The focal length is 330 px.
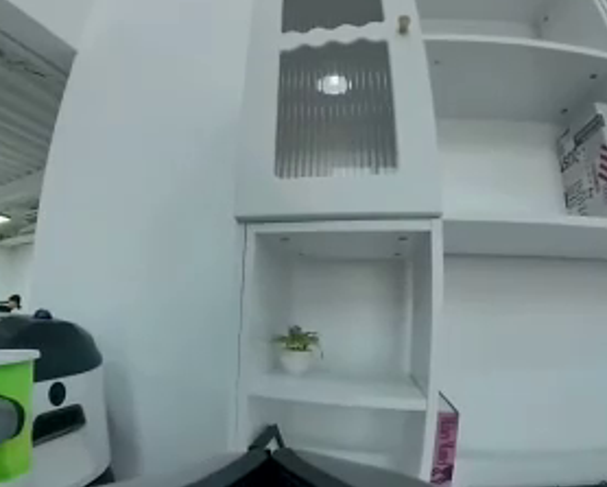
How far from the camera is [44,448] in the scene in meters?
0.466

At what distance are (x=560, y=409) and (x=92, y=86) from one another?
1.848 metres

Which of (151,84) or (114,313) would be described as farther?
(151,84)

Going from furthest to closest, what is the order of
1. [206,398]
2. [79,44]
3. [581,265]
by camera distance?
[79,44]
[206,398]
[581,265]

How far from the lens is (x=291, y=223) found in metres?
0.477

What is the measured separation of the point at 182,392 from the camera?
77.5 cm

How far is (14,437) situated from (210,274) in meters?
0.715

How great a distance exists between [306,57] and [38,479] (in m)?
0.927

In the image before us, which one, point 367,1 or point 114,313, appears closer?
point 367,1

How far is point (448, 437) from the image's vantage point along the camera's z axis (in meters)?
0.372

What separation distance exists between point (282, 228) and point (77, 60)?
158.5 cm

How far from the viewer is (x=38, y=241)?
1.096m

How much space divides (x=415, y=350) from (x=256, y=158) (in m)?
0.408

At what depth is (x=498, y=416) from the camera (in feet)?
1.881

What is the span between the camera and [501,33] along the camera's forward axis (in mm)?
733

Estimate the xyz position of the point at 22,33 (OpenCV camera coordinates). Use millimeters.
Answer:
(-1314, -1076, 1180)

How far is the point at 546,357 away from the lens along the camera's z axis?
22.84 inches

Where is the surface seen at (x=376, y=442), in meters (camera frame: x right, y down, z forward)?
(0.157, 0.403, 0.596)

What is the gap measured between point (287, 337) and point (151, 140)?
80.3 centimetres

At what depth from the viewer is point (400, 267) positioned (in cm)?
72.3

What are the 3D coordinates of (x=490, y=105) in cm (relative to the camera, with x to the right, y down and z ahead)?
(39.5, -30.1, 64.9)

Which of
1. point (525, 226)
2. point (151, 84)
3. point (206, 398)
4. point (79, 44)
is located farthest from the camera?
point (79, 44)

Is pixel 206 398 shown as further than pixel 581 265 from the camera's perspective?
Yes
